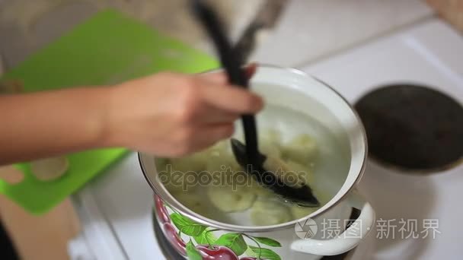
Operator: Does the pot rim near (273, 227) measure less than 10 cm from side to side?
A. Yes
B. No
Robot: B. No
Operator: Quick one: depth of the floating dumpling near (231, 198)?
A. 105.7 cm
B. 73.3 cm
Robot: B. 73.3 cm
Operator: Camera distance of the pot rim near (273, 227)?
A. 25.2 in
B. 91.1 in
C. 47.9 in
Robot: A. 25.2 in
